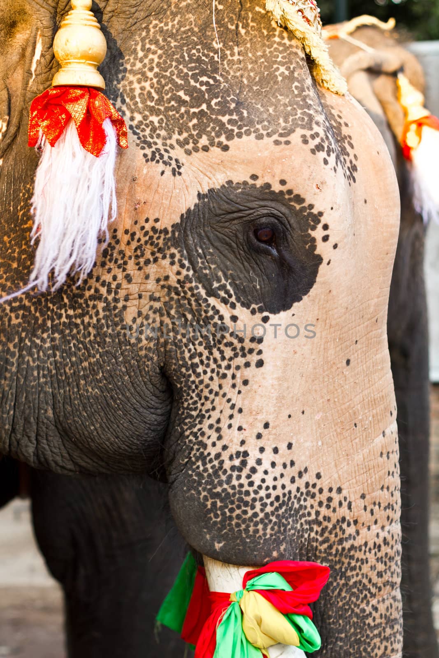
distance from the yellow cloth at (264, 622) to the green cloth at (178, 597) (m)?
~0.28 metres.
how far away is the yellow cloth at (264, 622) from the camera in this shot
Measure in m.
~1.71 metres.
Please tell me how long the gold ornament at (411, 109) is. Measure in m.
~0.16 metres.
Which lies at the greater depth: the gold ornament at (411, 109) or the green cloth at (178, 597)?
The gold ornament.
